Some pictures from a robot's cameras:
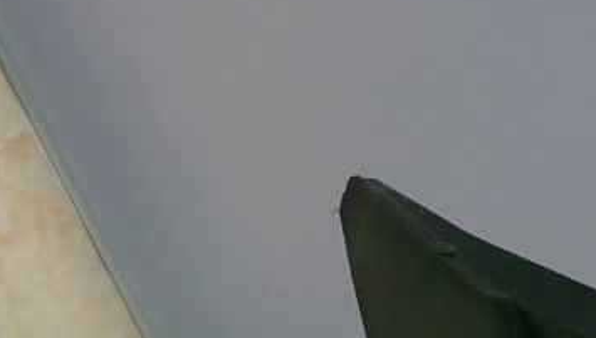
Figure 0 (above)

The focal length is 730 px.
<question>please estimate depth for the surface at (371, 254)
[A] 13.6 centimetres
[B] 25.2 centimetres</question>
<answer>[A] 13.6 centimetres</answer>
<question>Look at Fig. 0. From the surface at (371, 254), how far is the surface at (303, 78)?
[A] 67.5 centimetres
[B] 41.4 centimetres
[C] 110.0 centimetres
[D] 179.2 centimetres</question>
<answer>[B] 41.4 centimetres</answer>
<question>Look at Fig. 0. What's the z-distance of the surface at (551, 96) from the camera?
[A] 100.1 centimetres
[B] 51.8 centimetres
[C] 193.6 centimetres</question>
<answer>[B] 51.8 centimetres</answer>
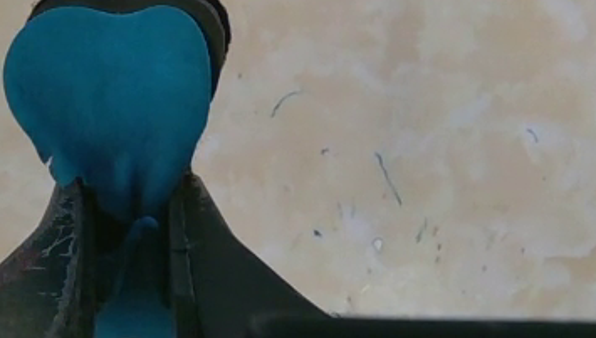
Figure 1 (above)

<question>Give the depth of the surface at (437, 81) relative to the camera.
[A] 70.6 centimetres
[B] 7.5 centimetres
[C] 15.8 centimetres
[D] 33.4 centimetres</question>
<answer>[D] 33.4 centimetres</answer>
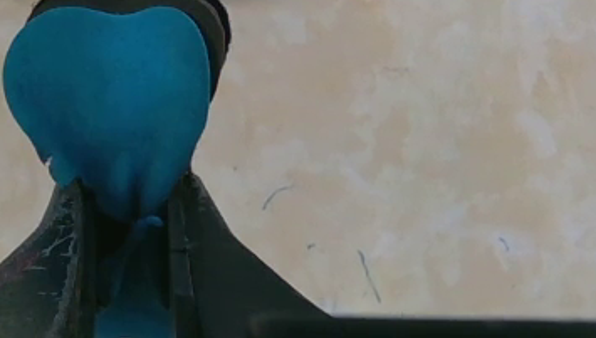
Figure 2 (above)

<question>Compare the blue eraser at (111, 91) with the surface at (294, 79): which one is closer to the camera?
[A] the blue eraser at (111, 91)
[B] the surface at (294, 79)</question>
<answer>[A] the blue eraser at (111, 91)</answer>
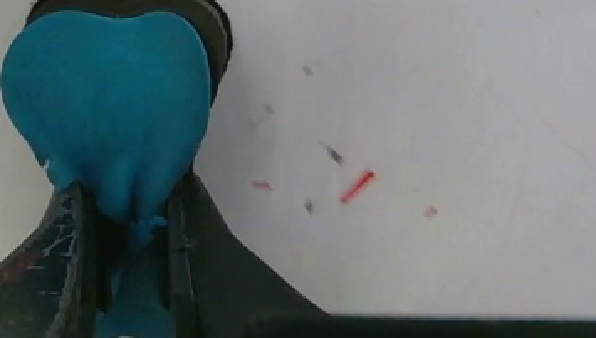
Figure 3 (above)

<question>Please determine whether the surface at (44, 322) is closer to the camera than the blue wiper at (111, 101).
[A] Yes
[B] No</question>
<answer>[A] Yes</answer>
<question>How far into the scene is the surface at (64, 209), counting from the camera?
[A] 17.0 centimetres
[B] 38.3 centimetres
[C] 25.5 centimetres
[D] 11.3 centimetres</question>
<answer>[D] 11.3 centimetres</answer>
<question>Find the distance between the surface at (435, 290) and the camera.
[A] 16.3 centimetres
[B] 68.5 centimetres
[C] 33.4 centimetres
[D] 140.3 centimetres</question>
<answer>[A] 16.3 centimetres</answer>
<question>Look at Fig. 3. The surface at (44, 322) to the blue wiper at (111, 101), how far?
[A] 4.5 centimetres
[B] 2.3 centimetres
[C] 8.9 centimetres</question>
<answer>[A] 4.5 centimetres</answer>
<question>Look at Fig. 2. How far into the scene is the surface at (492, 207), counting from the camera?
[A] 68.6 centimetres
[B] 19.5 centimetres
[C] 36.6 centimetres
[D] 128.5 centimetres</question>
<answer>[C] 36.6 centimetres</answer>
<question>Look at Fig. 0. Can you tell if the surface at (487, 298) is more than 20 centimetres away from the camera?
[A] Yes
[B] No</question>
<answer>[B] No</answer>
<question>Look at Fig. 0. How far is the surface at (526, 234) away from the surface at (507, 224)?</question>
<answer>1.4 centimetres</answer>
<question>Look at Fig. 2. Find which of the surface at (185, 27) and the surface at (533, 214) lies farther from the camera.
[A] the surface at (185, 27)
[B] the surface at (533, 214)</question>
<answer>[B] the surface at (533, 214)</answer>
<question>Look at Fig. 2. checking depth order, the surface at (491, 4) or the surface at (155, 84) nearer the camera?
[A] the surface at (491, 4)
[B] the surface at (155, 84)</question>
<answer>[B] the surface at (155, 84)</answer>
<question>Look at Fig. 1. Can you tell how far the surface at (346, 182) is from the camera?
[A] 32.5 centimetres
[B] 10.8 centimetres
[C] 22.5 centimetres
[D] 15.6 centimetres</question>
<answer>[A] 32.5 centimetres</answer>
